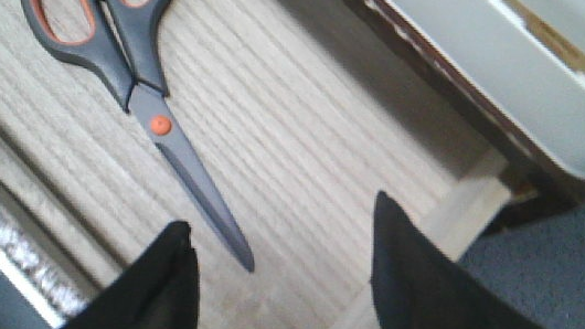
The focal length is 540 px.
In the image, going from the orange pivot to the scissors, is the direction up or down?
up
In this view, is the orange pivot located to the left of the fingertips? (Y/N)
Y
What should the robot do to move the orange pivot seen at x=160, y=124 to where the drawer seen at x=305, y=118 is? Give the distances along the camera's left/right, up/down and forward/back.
6.8 cm to the right, 0.2 cm up, 2.0 cm forward
